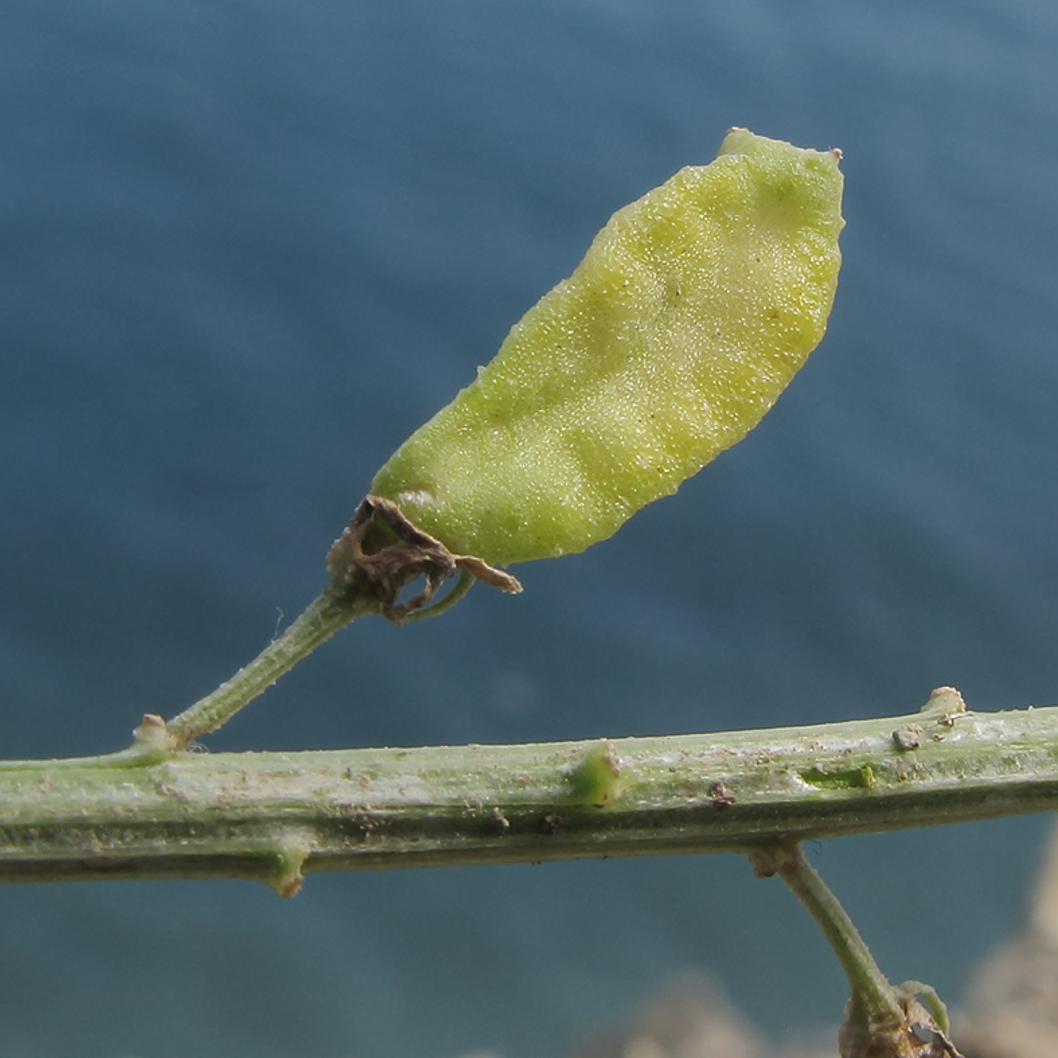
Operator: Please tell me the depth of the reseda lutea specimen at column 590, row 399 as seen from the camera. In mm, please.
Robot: about 42 millimeters
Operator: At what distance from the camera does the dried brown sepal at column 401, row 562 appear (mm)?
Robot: about 40 millimeters
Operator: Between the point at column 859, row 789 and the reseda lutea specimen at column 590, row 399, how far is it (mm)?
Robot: about 10 millimeters
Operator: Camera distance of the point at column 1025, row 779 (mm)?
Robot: about 42 millimeters
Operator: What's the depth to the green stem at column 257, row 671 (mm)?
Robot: about 39 millimeters
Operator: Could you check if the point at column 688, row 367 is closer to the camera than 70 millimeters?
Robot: yes
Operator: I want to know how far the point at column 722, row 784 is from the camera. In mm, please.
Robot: about 41 millimeters
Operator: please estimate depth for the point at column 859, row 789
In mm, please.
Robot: about 42 millimeters
